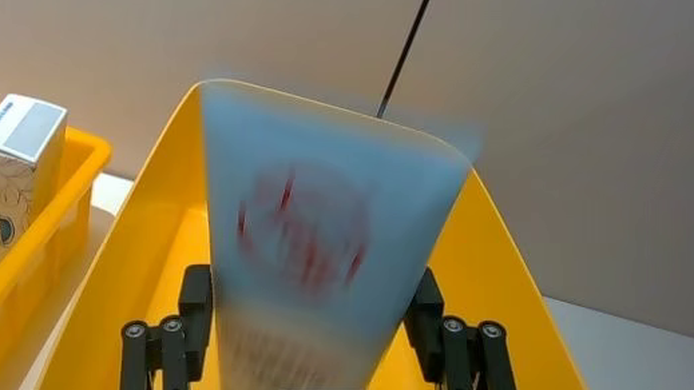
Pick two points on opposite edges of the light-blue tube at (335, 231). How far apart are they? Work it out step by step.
True span ≈ 6.8 cm
Edge pixels: (211, 241), (444, 223)
Apparent span = √((444 - 211)² + (241 - 223)²) = 234 px
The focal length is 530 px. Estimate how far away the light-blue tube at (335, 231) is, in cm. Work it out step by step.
Distance from the camera = focal length × true span / apparent span = 530 × 6.8 / 234 = 15.4 cm
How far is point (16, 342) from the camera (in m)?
0.287
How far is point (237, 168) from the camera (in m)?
0.149
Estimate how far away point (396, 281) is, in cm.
14.6
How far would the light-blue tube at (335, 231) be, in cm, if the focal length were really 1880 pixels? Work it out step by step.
Distance from the camera = focal length × true span / apparent span = 1880 × 6.8 / 234 = 54.6 cm
